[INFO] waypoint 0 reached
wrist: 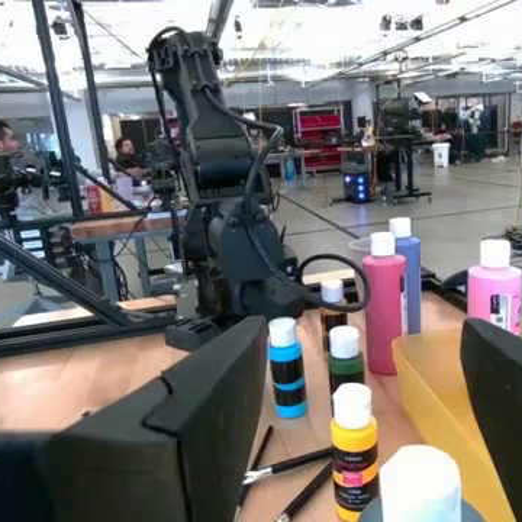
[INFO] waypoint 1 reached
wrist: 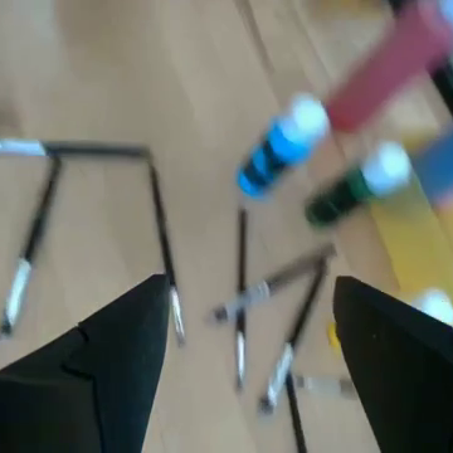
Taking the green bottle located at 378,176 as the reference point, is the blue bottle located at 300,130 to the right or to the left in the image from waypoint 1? left
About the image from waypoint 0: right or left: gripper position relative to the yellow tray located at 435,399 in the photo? left
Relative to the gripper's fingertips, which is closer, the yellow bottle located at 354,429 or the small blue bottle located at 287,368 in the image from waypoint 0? the yellow bottle
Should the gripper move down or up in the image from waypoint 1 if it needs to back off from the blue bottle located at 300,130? down
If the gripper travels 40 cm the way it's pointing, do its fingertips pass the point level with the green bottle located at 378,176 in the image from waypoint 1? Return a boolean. true
